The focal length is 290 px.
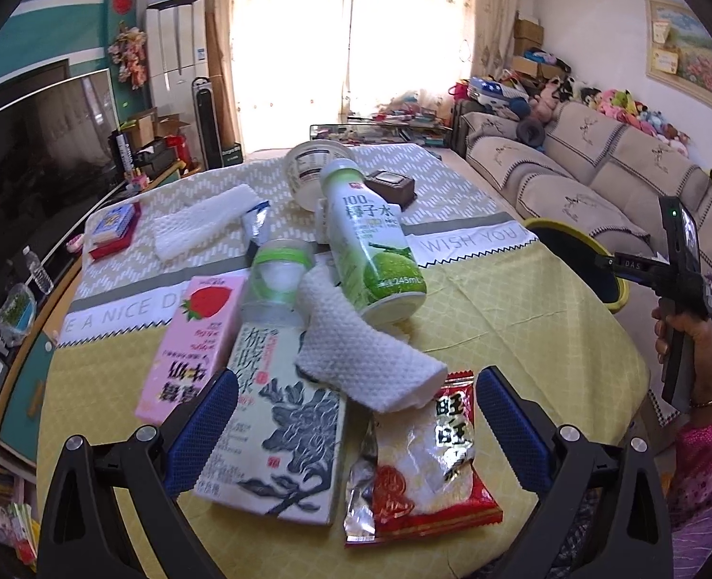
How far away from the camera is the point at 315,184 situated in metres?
0.304

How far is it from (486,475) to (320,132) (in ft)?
8.895

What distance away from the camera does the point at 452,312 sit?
23.6 centimetres

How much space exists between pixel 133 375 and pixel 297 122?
9.247 feet

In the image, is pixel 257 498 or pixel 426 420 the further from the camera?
pixel 426 420

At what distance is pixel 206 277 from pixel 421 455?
0.628 ft

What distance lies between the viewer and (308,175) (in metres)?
0.301

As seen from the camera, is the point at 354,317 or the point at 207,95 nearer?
the point at 354,317

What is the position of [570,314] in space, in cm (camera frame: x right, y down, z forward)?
(21.4, 2.4, 23.4)

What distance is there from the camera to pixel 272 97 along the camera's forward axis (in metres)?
2.253

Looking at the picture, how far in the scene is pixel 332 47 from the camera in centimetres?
195.7

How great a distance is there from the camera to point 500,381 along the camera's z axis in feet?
0.297

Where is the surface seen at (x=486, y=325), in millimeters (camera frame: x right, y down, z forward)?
(108, 29, 227)

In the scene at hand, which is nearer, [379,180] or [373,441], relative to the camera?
[373,441]

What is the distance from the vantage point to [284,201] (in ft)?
1.227

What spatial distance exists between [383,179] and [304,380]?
286 mm

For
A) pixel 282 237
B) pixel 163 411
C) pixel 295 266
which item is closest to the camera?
pixel 163 411

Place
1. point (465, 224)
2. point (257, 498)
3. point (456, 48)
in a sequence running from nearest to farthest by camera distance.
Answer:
point (257, 498) → point (465, 224) → point (456, 48)

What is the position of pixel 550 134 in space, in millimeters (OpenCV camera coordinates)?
(1494, -1189, 1645)

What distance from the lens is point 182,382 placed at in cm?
14.2

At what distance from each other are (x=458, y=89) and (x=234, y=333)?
2.906 metres

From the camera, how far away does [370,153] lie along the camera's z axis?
469 millimetres

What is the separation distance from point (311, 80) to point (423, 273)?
2732mm
